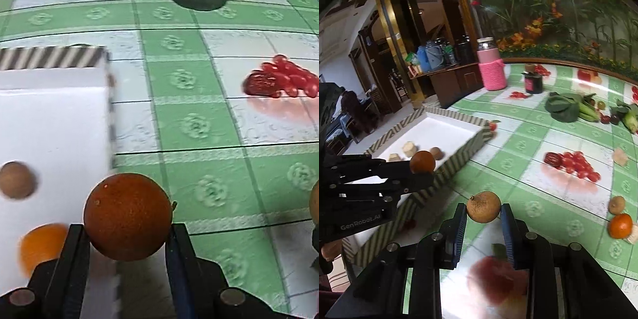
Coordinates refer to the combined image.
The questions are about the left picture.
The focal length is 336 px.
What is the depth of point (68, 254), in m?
0.10
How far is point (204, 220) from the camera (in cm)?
18.9
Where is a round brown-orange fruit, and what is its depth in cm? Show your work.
Location: (127, 215)
Edges: (115, 259), (139, 174)
Span in pixels = √((139 − 115)² + (259 − 174)²) = 88 px
Real span ≈ 3.0 cm
Distance = focal length × real span / span in pixels = 336 × 3.0 / 88 = 11.5 cm
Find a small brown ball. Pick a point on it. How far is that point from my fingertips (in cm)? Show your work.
Where the fingertips would meet: at (125, 235), depth ≈ 13.1 cm
Small brown ball: at (17, 180), depth ≈ 18.1 cm
Forward = object depth − fingertip depth = 18.1 − 13.1 = 5.0 cm
Right of the fingertips ≈ -6.1 cm
Down from the fingertips ≈ -1.6 cm
Distance = √(forward² + right² + down²) = √(5.0² + (-6.1)² + (-1.6)²) = 8.0 cm
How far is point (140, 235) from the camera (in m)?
0.11
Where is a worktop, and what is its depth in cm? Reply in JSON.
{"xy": [197, 96], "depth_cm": 25.0}
